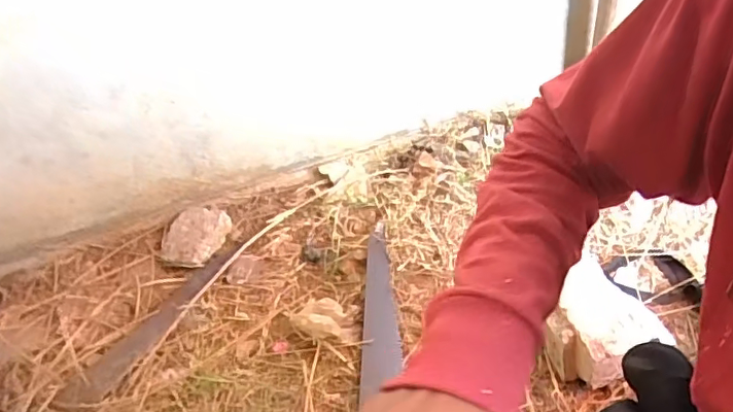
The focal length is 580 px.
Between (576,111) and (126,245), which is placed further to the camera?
(126,245)

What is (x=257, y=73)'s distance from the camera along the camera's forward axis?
100.1 centimetres

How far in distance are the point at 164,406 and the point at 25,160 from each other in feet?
1.331

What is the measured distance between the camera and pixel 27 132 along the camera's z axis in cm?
88.3

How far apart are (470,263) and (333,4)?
0.597 m

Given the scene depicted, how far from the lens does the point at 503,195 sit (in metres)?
0.356

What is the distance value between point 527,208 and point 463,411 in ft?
0.454

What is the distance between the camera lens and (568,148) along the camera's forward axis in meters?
0.355

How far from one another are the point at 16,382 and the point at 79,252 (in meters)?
0.216

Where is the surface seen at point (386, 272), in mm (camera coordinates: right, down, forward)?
(35, 106, 927)

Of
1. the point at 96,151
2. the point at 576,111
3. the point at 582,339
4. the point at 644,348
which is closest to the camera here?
the point at 576,111

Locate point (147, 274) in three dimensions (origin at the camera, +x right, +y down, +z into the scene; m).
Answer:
(-0.331, 0.108, 0.959)

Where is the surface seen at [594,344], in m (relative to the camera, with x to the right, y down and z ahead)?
(0.289, 0.176, 0.697)

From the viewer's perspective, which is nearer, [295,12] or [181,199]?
[295,12]

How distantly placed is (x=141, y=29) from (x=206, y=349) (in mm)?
459

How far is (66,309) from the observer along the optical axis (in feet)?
3.100

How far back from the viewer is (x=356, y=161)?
3.548 ft

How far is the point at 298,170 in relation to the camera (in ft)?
3.495

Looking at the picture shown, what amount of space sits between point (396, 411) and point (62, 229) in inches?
34.84

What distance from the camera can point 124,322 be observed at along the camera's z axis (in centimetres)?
93.2

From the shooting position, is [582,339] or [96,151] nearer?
[582,339]

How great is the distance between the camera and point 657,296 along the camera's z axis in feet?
2.725

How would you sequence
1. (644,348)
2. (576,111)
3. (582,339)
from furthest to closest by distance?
(582,339), (644,348), (576,111)
